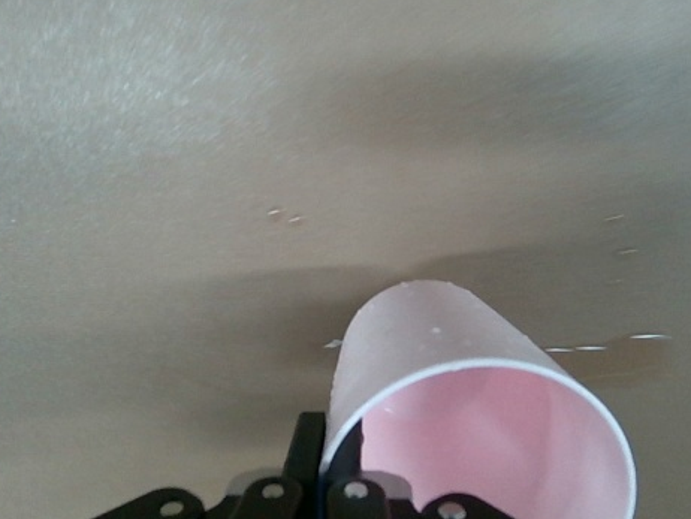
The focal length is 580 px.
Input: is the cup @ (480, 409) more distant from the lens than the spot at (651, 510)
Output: no
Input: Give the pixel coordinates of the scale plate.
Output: I can't tell, because I don't see any scale plate.
